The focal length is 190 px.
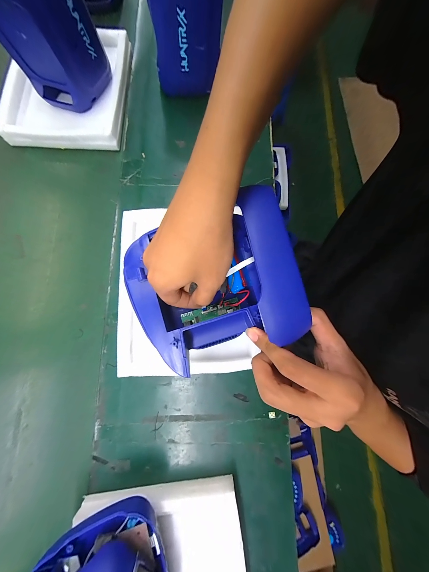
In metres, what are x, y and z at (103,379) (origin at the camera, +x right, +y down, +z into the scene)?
(-0.231, 0.195, 0.404)

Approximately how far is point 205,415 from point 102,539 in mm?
222

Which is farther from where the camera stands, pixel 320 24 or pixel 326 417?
pixel 320 24

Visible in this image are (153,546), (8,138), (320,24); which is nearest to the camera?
(320,24)

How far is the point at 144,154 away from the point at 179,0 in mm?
280

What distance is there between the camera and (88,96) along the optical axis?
50.8 cm

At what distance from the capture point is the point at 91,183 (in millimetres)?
500

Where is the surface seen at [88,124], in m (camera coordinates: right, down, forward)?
(-0.370, -0.472, 0.569)

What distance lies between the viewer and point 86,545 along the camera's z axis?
310mm

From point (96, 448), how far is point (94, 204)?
0.54m

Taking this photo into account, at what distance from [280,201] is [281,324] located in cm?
98.6

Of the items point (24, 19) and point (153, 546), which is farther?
point (24, 19)

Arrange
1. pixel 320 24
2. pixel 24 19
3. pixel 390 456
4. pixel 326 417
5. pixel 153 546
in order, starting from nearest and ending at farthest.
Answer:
1. pixel 326 417
2. pixel 320 24
3. pixel 390 456
4. pixel 153 546
5. pixel 24 19

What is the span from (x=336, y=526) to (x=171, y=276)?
1.51 m

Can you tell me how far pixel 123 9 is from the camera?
0.69 meters

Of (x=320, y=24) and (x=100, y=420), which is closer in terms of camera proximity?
(x=320, y=24)

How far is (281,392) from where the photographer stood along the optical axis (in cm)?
17.1

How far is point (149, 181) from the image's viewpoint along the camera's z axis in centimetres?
50.7

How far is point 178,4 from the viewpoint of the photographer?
0.39m

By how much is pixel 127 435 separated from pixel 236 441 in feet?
0.73

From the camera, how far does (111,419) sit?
402 mm

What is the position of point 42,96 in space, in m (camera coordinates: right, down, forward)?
(-0.451, -0.499, 0.510)

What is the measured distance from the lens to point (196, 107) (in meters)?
0.56
